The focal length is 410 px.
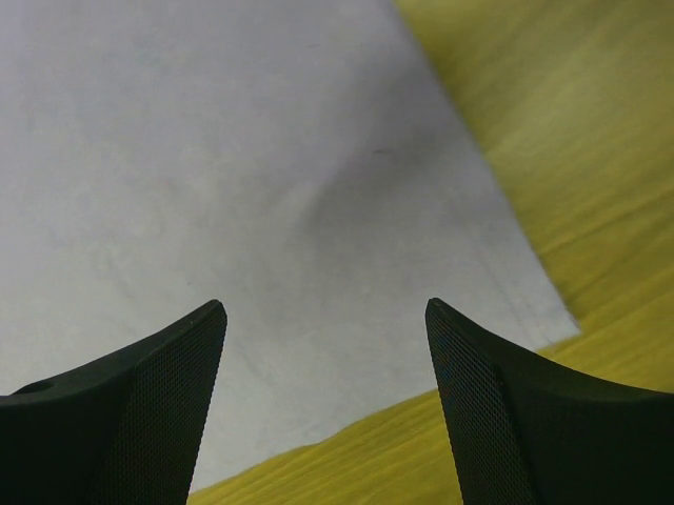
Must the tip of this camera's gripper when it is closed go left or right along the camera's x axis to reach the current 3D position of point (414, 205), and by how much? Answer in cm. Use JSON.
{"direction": "right", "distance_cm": 3.7}

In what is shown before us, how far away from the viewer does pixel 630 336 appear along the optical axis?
18.7cm

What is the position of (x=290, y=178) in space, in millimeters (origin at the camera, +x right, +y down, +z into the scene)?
(-21, -32, 174)

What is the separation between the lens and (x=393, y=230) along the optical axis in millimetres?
179

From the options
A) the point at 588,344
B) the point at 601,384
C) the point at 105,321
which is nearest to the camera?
the point at 601,384

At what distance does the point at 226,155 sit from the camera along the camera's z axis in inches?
6.84

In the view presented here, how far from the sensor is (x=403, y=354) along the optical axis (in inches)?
8.26

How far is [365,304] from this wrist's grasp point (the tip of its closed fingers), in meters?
0.05

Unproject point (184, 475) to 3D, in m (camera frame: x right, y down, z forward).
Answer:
(-0.042, 0.059, 0.110)

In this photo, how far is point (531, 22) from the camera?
136mm

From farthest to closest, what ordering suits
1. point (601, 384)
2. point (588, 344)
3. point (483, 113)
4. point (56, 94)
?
point (588, 344), point (56, 94), point (483, 113), point (601, 384)

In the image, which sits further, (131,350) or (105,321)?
(105,321)

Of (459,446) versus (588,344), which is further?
(588,344)

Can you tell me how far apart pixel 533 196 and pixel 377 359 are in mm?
109

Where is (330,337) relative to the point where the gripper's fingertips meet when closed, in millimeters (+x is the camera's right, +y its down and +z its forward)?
(1, 23, 63)

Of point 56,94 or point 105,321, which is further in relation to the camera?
point 105,321

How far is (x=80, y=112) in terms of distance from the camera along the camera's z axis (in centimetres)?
17.4

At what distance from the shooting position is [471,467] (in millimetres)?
101

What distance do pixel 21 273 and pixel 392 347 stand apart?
0.20m

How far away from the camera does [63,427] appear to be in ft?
0.21

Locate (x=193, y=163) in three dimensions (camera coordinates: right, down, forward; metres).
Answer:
(-0.063, -0.039, 0.178)

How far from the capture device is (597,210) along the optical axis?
0.16 m

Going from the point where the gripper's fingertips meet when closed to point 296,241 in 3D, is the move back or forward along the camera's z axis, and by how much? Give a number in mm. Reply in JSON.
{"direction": "forward", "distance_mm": 40}

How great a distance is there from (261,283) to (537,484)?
0.15 m

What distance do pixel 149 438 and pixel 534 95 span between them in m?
0.16

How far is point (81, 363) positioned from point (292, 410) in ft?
0.43

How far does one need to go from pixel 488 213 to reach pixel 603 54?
2.59 inches
